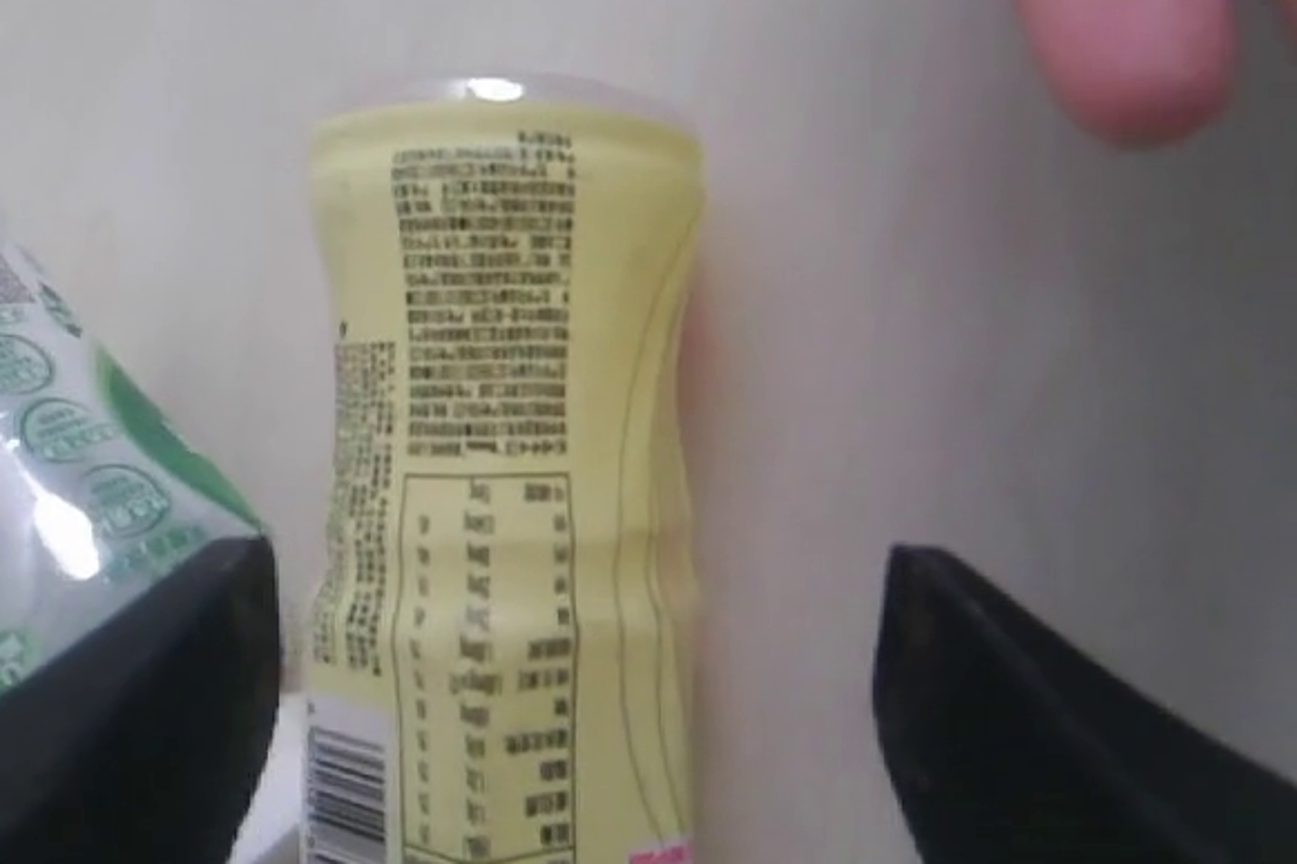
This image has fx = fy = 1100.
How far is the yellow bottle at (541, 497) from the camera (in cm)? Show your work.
True span ≈ 5.3 cm
Endpoints: (330, 495), (685, 499)
Apparent span = √((685 − 330)² + (499 − 495)²) = 355 px
Depth = focal length × true span / apparent span = 1100 × 5.3 / 355 = 16.4 cm
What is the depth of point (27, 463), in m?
0.183
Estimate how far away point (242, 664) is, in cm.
10.7
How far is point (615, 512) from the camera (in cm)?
15.6
